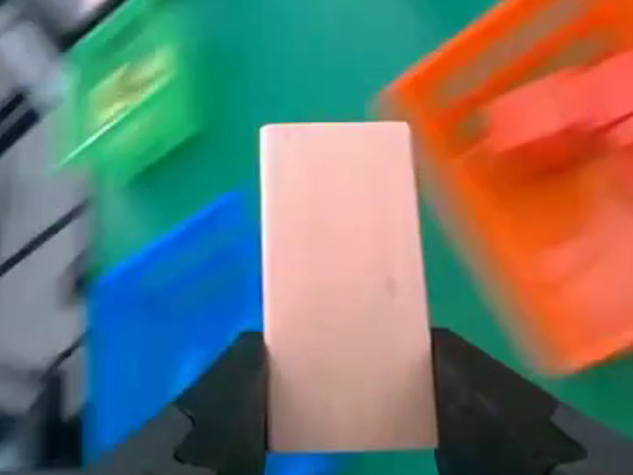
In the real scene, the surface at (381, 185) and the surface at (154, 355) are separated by 25.9 cm, point to point.
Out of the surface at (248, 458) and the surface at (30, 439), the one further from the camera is the surface at (30, 439).
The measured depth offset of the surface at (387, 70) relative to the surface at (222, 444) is 28.1 cm.
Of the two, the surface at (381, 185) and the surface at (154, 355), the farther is the surface at (154, 355).
